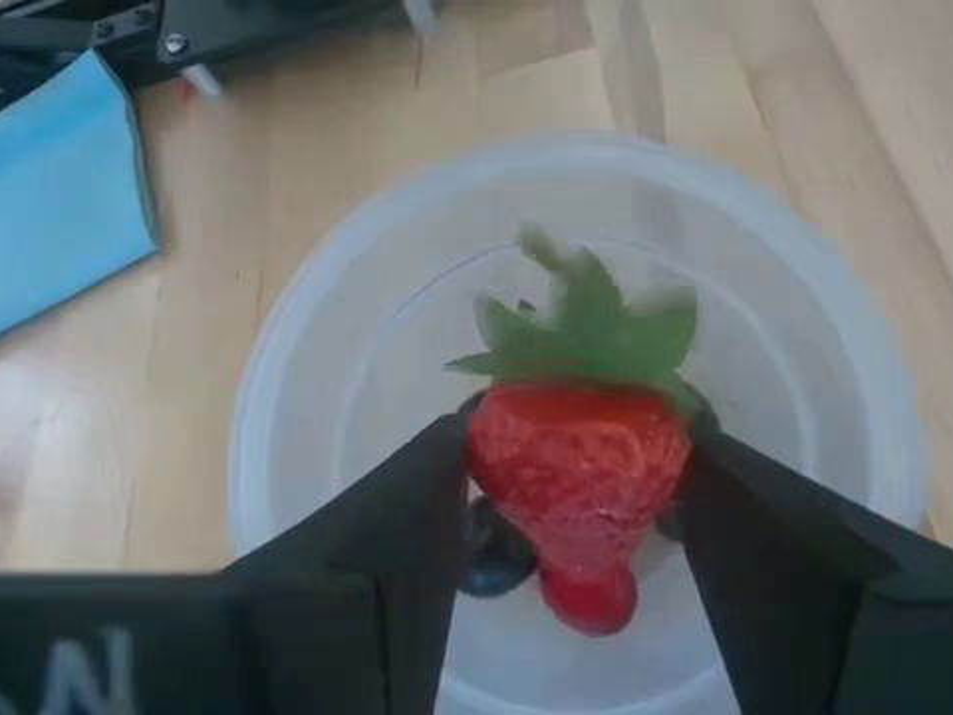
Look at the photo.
Prompt: With the teal cloth located at (12,217) as the reference, is the strawberry located at (586,408) down or up on screen?
Response: down

Prompt: The teal cloth located at (12,217) left of gripper? (Y/N)
Response: Y

Prompt: In the wrist camera image, does the teal cloth located at (12,217) need to be moved right or left to be at the strawberry located at (586,408)?
Response: right

Prompt: is the strawberry located at (586,408) closer to the camera than the teal cloth located at (12,217) or farther? one word please
Response: closer

